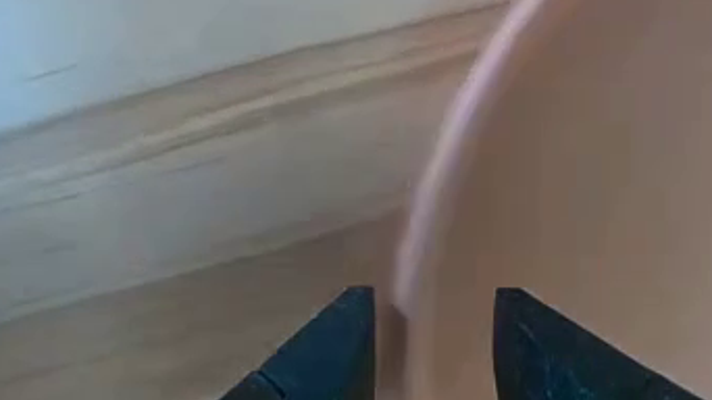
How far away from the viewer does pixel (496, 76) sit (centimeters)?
12.3 cm
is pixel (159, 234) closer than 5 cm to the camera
no
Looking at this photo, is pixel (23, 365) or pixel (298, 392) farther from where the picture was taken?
pixel (23, 365)
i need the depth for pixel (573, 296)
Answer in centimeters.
13.5 cm
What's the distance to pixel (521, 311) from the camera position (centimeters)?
9.4 cm
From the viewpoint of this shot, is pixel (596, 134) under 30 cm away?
yes
